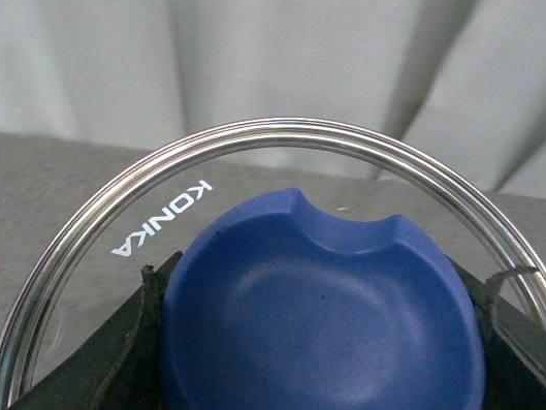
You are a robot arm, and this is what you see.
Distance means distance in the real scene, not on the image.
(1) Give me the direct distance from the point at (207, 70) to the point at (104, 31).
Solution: 8.5 cm
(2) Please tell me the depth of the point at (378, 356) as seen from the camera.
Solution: 8.1 cm
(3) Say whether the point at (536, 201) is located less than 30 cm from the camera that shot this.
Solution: no
